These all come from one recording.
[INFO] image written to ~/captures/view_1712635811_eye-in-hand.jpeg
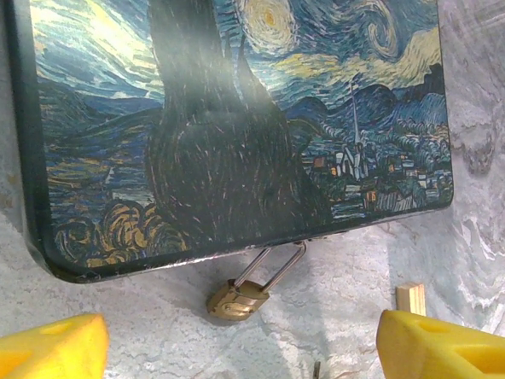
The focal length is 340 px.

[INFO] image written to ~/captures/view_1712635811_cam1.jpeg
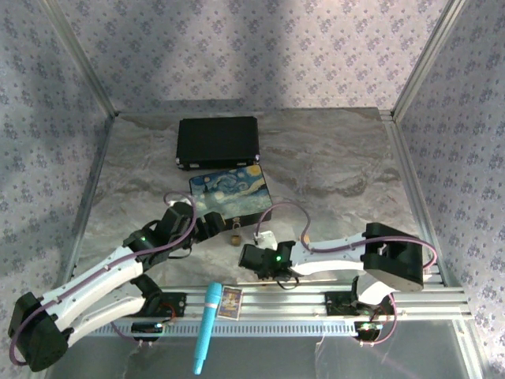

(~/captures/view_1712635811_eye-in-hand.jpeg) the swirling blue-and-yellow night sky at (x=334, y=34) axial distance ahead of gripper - 4.2 in
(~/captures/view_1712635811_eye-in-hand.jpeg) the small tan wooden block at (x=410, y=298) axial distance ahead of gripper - 7.2 in
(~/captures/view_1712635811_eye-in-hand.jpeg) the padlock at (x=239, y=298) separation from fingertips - 4.0 in
